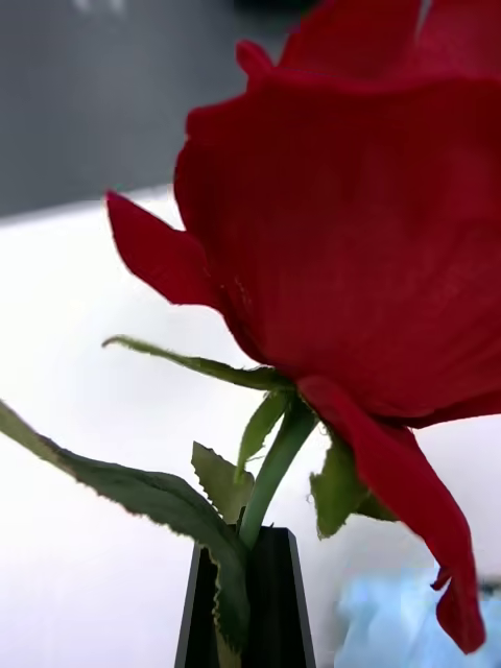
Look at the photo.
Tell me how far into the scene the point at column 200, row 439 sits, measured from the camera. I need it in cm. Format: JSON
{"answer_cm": 32.4}

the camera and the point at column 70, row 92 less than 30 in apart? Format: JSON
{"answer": false}

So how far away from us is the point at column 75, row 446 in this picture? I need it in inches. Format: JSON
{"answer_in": 11.7}

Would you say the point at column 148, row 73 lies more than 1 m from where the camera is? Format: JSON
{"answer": true}

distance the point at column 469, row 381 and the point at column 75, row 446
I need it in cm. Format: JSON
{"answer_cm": 28.7}

